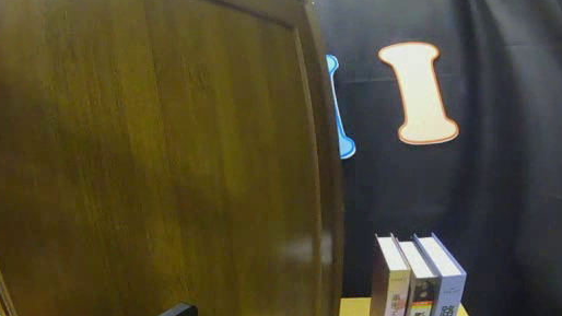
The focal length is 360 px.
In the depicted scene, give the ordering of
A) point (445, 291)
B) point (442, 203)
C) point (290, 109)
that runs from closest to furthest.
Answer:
point (290, 109), point (445, 291), point (442, 203)

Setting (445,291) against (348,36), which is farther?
(348,36)

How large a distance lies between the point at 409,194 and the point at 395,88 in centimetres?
31.5

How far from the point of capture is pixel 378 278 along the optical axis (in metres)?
0.545

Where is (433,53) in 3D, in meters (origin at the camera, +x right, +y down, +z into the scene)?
(0.440, -0.341, 0.878)

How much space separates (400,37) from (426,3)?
0.180 meters

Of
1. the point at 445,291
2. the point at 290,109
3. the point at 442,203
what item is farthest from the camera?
the point at 442,203

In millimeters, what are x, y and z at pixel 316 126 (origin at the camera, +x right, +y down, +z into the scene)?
(31, -31, 299)

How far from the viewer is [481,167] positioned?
0.854m

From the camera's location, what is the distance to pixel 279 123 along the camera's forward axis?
0.251m

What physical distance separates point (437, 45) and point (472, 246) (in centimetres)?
62.0

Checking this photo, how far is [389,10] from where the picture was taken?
2.945ft

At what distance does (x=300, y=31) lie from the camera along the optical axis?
0.289 meters

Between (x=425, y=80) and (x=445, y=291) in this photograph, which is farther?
(x=425, y=80)

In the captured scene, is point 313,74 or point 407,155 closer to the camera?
point 313,74

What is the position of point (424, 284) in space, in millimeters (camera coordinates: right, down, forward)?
(200, 172, 409)

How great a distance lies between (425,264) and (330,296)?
202 millimetres

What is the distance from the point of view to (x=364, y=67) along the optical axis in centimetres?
91.1

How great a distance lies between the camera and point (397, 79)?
899mm

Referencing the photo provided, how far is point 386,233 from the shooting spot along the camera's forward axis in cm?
91.6

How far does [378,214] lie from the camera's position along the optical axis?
3.001 ft

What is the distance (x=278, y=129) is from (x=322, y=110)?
0.229 ft

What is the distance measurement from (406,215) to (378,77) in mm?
418
